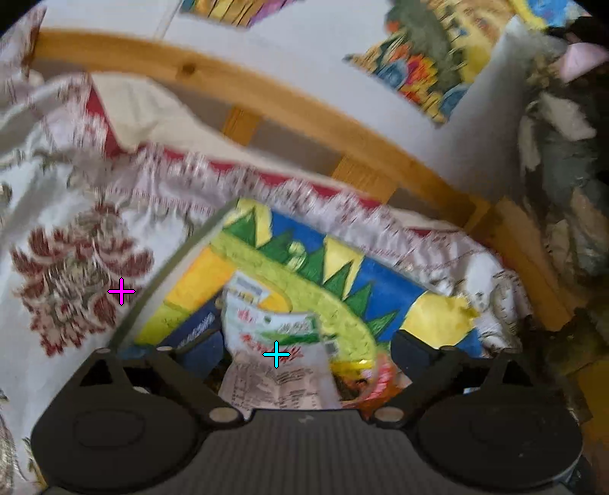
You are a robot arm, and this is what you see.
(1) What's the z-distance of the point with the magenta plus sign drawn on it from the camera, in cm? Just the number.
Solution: 21.3
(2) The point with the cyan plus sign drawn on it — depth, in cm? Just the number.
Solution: 22.0
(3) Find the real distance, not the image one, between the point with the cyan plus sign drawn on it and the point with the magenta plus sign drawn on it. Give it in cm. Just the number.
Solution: 15.0
